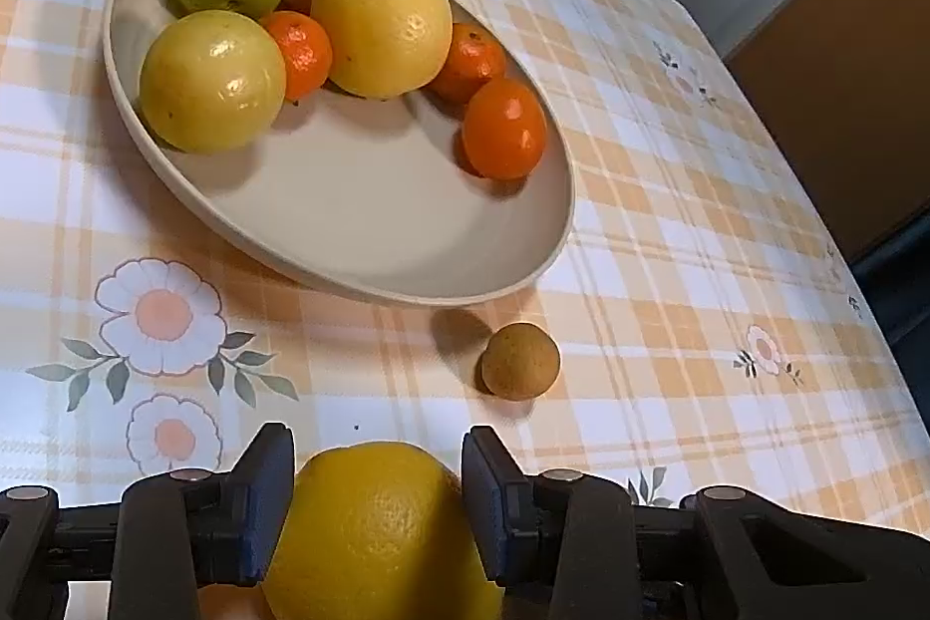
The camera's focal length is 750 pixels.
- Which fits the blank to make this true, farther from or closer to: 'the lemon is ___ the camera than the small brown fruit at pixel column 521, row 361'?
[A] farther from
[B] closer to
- [B] closer to
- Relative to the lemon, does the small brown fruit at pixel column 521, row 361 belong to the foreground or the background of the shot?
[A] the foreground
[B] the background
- [B] the background
